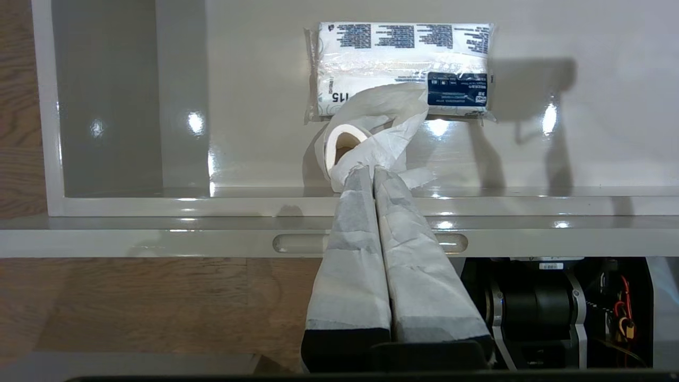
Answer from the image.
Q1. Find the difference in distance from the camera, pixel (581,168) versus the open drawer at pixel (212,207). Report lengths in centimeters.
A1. About 14.5 cm.

